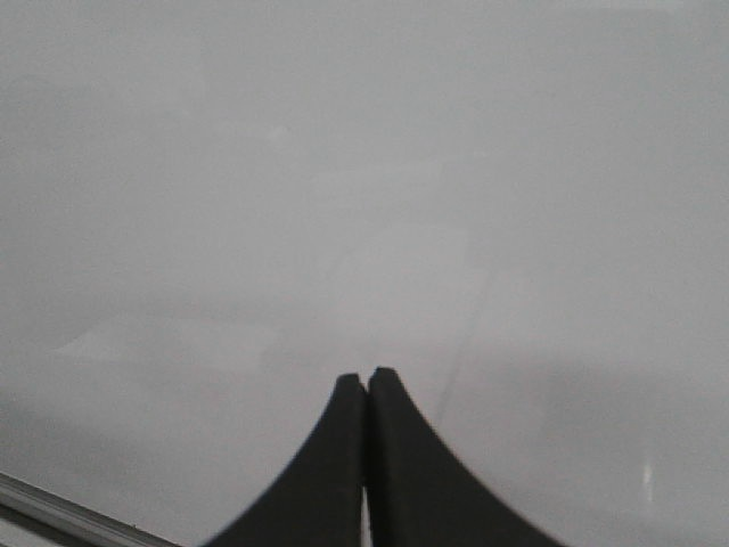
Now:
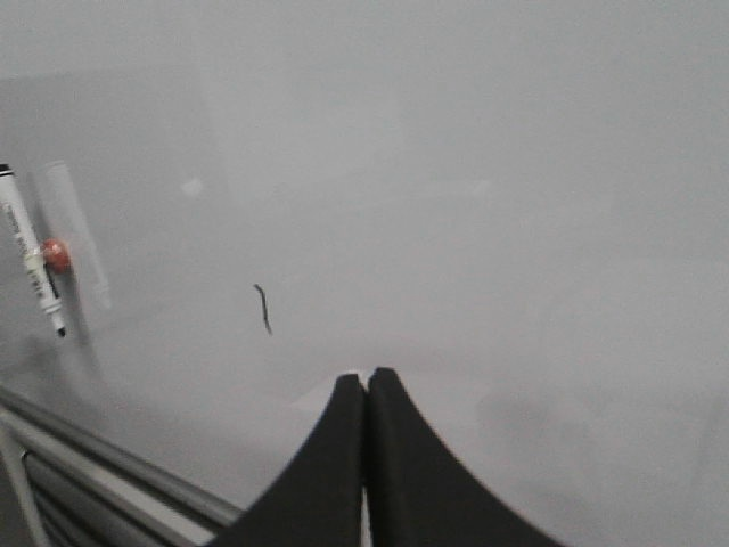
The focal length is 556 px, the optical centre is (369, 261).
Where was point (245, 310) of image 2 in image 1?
out of view
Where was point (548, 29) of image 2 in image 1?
out of view
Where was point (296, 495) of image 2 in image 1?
on the gripper
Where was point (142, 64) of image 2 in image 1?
out of view
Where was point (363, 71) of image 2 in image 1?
out of view
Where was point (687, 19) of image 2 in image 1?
out of view
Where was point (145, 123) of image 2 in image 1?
out of view
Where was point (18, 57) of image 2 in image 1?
out of view
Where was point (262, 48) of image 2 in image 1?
out of view
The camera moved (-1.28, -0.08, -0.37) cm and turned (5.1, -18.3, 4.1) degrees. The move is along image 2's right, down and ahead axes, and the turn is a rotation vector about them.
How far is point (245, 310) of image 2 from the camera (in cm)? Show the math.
In image 1: out of view, so can't triangulate
Depth ≈ 32.4 cm
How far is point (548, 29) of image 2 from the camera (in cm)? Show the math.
In image 1: out of view, so can't triangulate
Depth ≈ 18.9 cm
